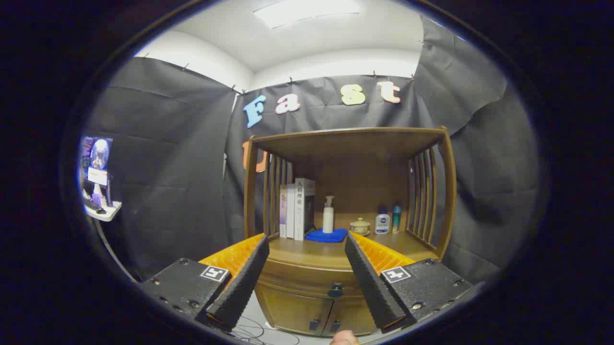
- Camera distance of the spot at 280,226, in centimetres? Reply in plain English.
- The z-distance from the camera to the spot at 280,226 is 57.6 centimetres.
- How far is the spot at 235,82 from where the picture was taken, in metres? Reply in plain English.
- The distance from the camera to the spot at 235,82 is 1.305 metres.
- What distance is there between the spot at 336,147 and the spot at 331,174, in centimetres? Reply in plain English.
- distance from the spot at 336,147 to the spot at 331,174 is roughly 21.6 centimetres
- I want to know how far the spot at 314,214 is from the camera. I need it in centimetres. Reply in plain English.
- The spot at 314,214 lies at roughly 68.5 centimetres from the camera.
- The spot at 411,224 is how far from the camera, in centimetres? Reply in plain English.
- The estimated depth of the spot at 411,224 from the camera is 50.0 centimetres.
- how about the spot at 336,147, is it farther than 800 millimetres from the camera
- no
